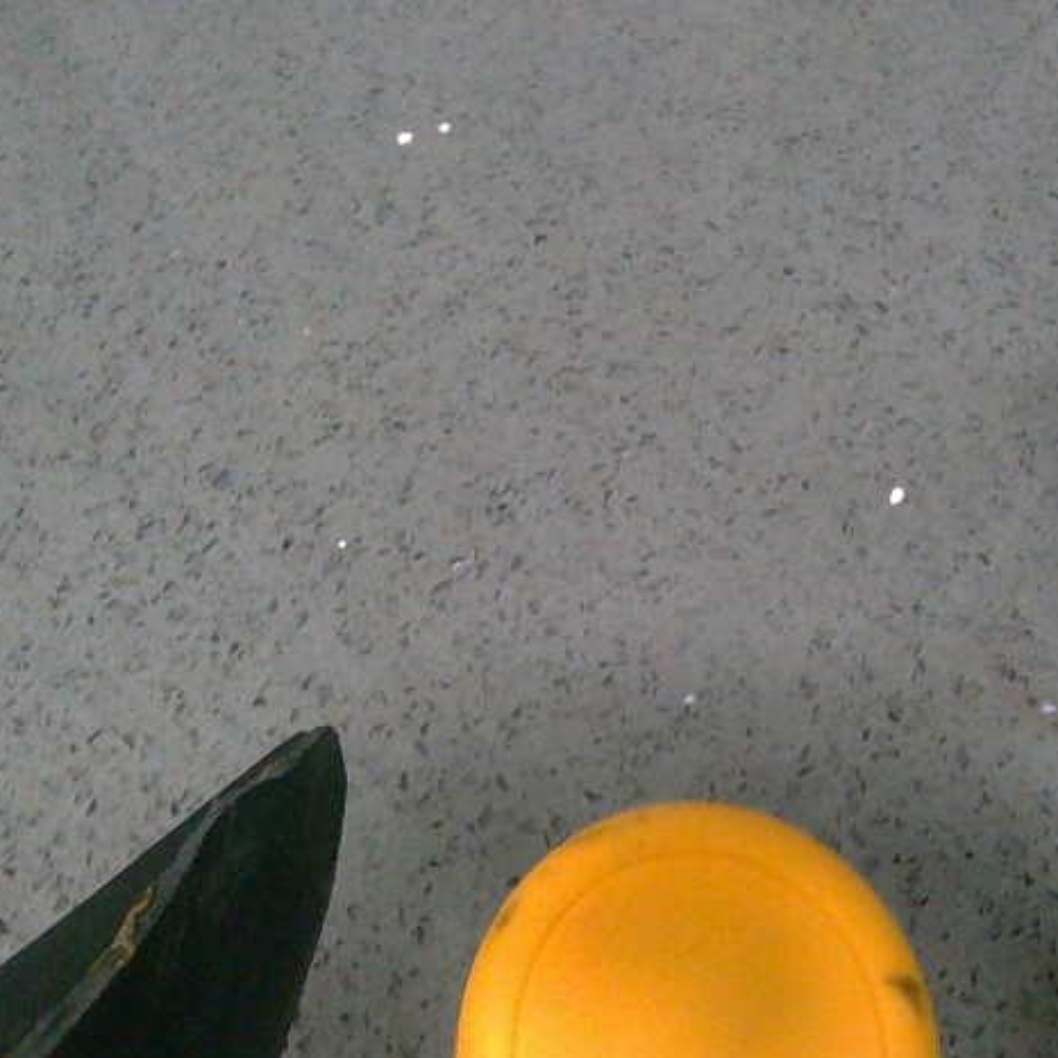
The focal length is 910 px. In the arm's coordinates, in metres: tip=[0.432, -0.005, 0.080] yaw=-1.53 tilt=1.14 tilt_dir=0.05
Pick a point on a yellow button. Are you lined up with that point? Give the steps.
Yellow button: at (700, 956)
Going straight down, the gripper lands at: (685, 867)
Gap right in the picture ≈ -0.003 m
Gap up in the picture ≈ -0.028 m
Picture right, in the arm's axes = (cos(yaw), sin(yaw)) = (cos(-1.53), sin(-1.53)) = (0.041, -0.999)
Picture up, in the arm's axes = (-sin(yaw), cos(yaw)) = (0.999, 0.041)
Move = gap right × picture right + gap up × picture up = -0.003 × (0.041, -0.999) + (-0.028) × (0.999, 0.041) = (-0.028, 0.002) m
Goal = tip + move = (0.432, -0.005) + (-0.028, 0.002) = (0.404, -0.003) m
Distance to move = √((-0.028)² + 0.002²) = 0.028 m
Lined up (within 0.02 m)? 0.028 ≥ 0.02, so no
